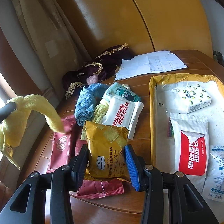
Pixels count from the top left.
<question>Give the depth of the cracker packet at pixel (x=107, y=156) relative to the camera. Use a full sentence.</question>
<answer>The depth of the cracker packet at pixel (x=107, y=156) is 10.2 centimetres.</answer>
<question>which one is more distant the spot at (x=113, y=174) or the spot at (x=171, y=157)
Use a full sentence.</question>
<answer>Out of the spot at (x=113, y=174) and the spot at (x=171, y=157), the one further from the camera is the spot at (x=171, y=157).</answer>
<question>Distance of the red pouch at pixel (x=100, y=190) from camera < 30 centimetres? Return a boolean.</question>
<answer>true</answer>
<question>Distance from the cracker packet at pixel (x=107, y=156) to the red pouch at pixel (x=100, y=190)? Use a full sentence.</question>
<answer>In the real scene, the red pouch at pixel (x=100, y=190) and the cracker packet at pixel (x=107, y=156) are separated by 8.2 centimetres, point to point.</answer>
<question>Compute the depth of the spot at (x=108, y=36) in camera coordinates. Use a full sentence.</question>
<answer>The distance from the camera to the spot at (x=108, y=36) is 53.2 centimetres.</answer>
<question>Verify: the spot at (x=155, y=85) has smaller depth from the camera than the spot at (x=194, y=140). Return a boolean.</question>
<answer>false</answer>
